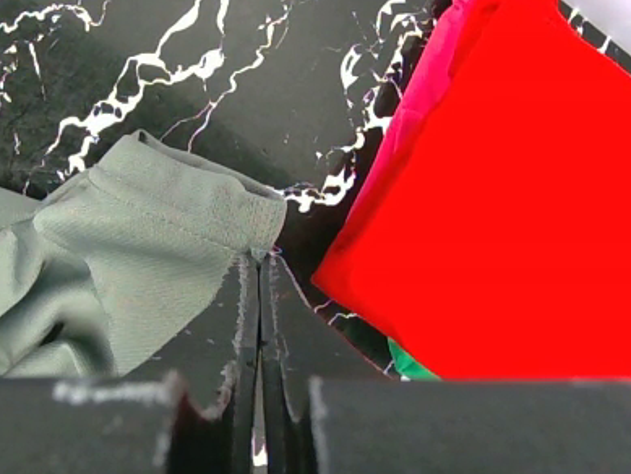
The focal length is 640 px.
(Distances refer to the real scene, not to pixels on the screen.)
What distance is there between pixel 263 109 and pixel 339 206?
7.5 cm

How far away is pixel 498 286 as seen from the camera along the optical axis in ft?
1.129

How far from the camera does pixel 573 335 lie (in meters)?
0.348

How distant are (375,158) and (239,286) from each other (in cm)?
28.9

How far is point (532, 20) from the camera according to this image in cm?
35.6

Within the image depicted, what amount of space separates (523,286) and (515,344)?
1.21 inches

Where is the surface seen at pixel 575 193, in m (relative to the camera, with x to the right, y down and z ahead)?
(0.139, -0.024, 0.351)

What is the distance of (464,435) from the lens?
34 millimetres

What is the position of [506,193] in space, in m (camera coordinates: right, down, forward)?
(0.101, -0.023, 0.346)

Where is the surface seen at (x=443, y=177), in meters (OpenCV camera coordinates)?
(0.068, -0.032, 0.343)

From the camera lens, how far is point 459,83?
34.9 centimetres

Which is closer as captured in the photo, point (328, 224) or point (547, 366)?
point (547, 366)

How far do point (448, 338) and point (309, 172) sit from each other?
125 mm

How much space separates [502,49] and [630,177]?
9.8 centimetres

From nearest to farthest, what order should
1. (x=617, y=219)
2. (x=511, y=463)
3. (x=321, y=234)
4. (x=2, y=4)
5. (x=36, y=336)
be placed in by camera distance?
(x=511, y=463)
(x=36, y=336)
(x=2, y=4)
(x=617, y=219)
(x=321, y=234)

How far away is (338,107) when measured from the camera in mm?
391

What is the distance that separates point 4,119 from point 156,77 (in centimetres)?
8.6

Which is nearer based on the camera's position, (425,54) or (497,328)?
(497,328)

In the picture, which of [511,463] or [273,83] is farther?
[273,83]

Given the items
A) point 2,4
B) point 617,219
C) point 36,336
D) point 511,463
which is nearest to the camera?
point 511,463

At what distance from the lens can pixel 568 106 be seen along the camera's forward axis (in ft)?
1.159

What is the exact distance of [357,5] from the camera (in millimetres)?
394

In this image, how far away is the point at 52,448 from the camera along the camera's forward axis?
0.032 m
